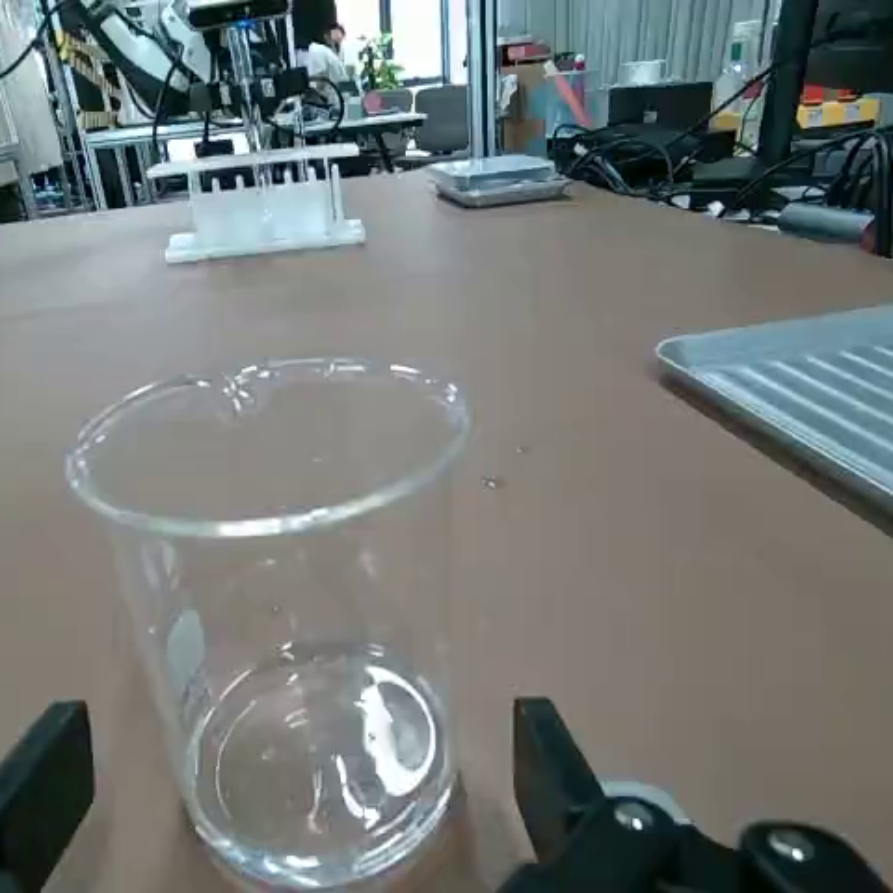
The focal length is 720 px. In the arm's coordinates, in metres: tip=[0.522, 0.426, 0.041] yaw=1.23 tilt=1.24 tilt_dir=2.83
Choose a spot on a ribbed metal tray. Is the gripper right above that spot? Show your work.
Ribbed metal tray: pixel (843, 386)
Going straight down, the gripper lands at: (323, 793)
Error right in the picture ≈ 0.247 m
Error up in the picture ≈ 0.212 m
Picture right, in the arm's axes = (cos(yaw), sin(yaw)) = (cos(1.23), sin(1.23)) = (0.334, 0.942)
Picture up, in the arm's axes = (-sin(yaw), cos(yaw)) = (-0.942, 0.334)
Move = error right × picture right + error up × picture up = 0.247 × (0.334, 0.942) + 0.212 × (-0.942, 0.334) = (-0.117, 0.303) m
Goal = tip + move = (0.522, 0.426) + (-0.117, 0.303) = (0.405, 0.729) m
Distance to move = √((-0.117)² + 0.303²) = 0.325 m
Lined up (within 0.02 m)? 0.325 ≥ 0.02, so no
